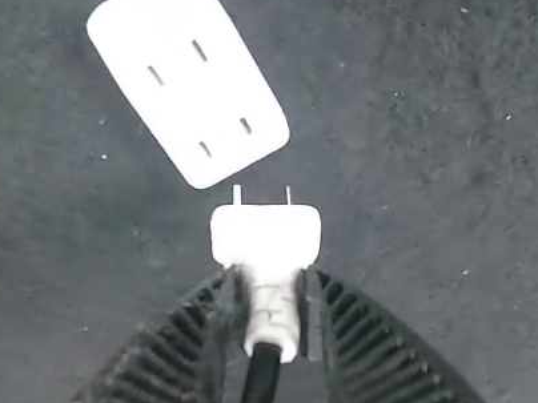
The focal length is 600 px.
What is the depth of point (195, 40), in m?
0.143
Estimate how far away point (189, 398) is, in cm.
9.4
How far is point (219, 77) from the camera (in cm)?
14.5
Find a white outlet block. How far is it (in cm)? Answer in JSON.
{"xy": [187, 89], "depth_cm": 14.5}
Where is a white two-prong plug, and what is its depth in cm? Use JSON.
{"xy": [267, 233], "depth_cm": 13.8}
